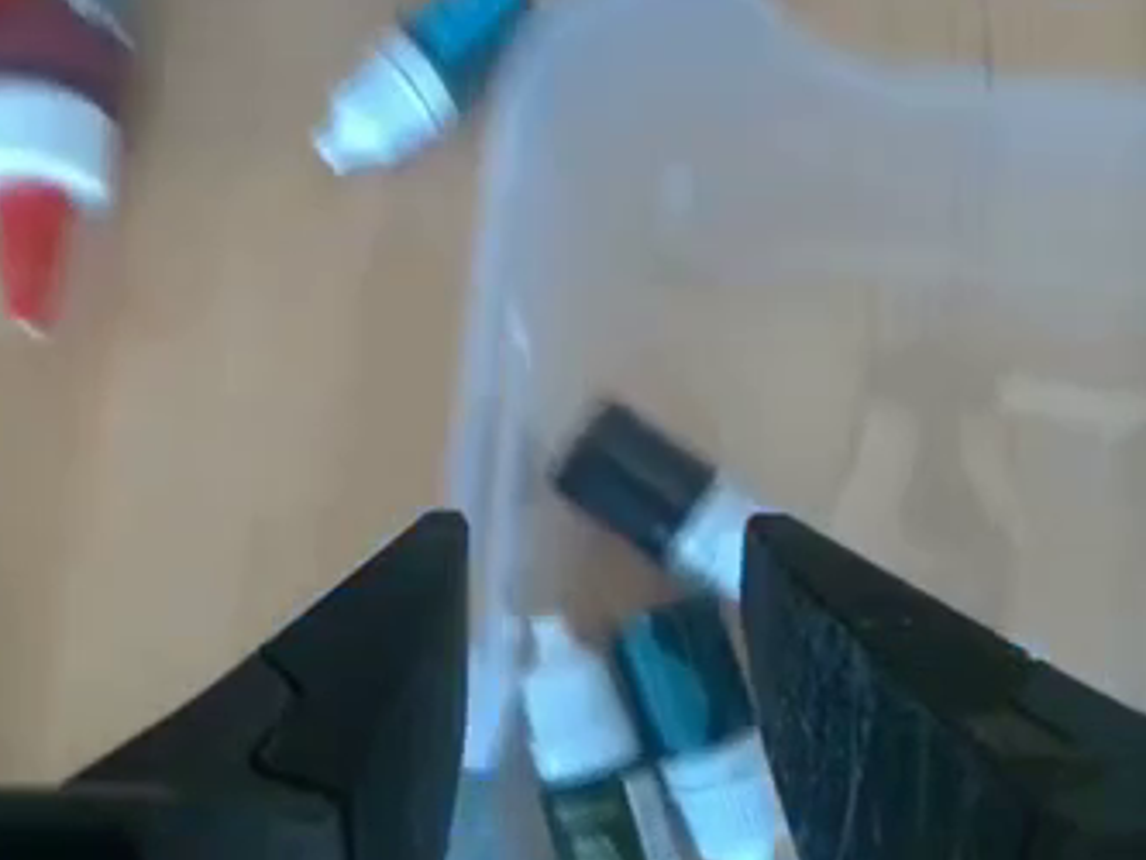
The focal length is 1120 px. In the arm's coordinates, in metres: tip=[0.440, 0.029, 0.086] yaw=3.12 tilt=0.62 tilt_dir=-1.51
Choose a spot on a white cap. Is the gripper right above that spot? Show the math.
White cap: pixel (586, 748)
Spot straight below the gripper: (590, 640)
Offset right in the image ≈ -0.001 m
Offset up in the image ≈ -0.017 m
Image right, in the arm's axes = (cos(yaw), sin(yaw)) = (cos(3.12), sin(3.12)) = (-1.000, 0.022)
Image up, in the arm's axes = (-sin(yaw), cos(yaw)) = (-0.022, -1.000)
Move = offset right × image right + offset up × image up = -0.001 × (-1.000, 0.022) + (-0.017) × (-0.022, -1.000) = (0.001, 0.017) m
New position = tip + move = (0.440, 0.029) + (0.001, 0.017) = (0.441, 0.046) m
Distance to move = √(0.001² + 0.017²) = 0.017 m
Lined up (within 0.02 m)? 0.017 < 0.02, so yes
